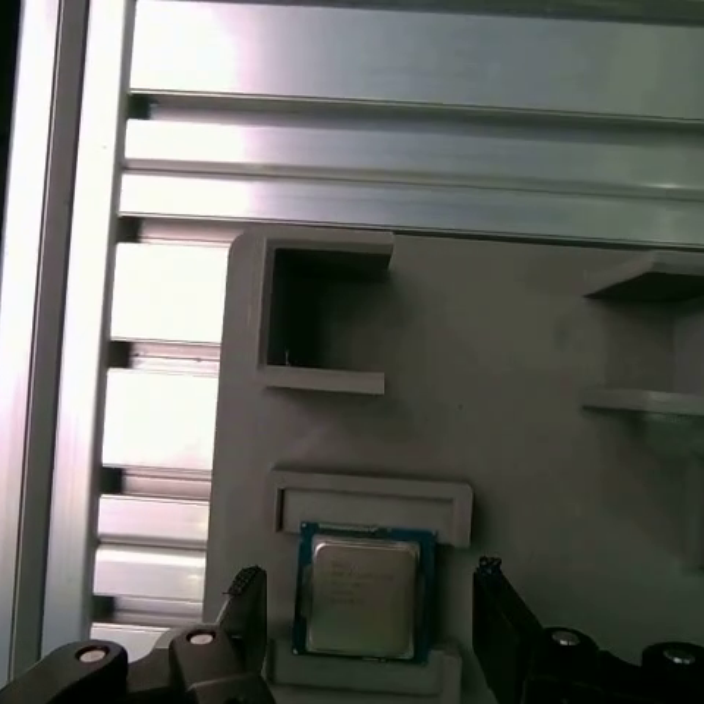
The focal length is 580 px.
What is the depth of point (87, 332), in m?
0.185
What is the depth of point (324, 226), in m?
0.185
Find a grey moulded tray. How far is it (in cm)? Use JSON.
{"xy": [697, 323], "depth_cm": 16.0}
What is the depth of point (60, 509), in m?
0.183
